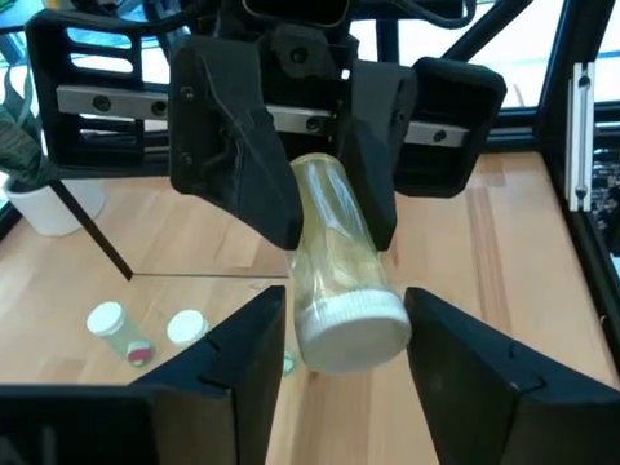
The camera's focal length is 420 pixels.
[request] does the spot at 504,221 sit closer to the lens than the spot at 540,72 does
[reply] Yep
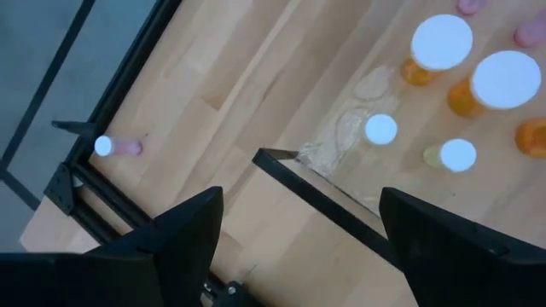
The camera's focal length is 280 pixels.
[request] does the spot at 43,37 sit closer to the lens than the spot at 327,249 does
[reply] Nope
